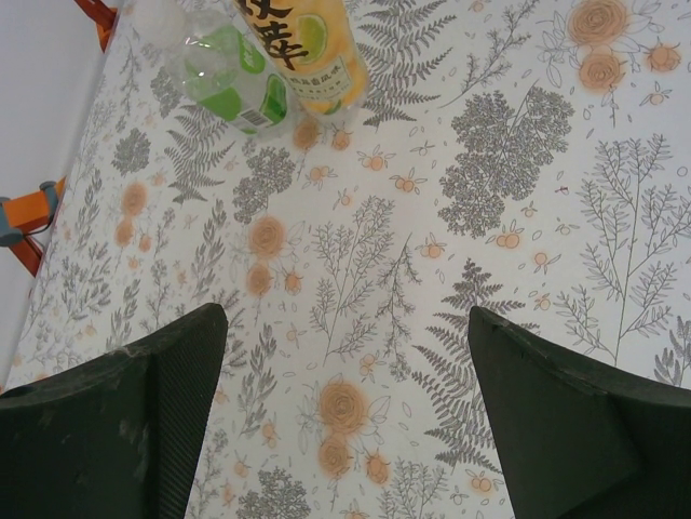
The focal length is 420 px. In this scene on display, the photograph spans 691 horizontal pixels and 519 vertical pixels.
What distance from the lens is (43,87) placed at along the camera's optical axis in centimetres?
53.3

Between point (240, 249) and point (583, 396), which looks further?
point (240, 249)

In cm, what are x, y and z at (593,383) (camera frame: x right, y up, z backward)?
(5.1, -2.5, -8.5)

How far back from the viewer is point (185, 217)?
0.459m

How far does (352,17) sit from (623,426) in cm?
42.8

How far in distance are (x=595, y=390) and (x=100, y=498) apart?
0.096 metres

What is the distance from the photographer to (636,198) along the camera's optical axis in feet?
0.967

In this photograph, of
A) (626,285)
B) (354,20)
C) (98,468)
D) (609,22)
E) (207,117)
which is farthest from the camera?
(207,117)

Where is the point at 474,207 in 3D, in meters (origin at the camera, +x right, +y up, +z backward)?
(0.107, 0.043, -0.339)

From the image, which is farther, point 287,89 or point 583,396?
point 287,89

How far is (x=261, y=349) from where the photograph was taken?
1.315 feet

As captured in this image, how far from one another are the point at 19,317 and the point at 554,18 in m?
0.709

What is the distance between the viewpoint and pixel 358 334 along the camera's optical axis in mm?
364

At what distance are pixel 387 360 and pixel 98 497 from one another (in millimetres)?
289

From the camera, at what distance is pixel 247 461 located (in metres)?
0.392

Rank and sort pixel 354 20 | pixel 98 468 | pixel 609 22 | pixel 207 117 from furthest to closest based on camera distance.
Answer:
pixel 207 117 > pixel 354 20 > pixel 609 22 > pixel 98 468

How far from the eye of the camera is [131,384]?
3.33 inches

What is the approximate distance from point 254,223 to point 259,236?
0.61 inches

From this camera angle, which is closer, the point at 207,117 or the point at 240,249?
the point at 240,249

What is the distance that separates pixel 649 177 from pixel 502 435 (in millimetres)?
261

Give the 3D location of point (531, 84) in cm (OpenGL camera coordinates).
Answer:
(15.1, 13.9, -33.2)

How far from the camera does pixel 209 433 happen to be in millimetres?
412

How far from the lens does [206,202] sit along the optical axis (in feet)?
1.474
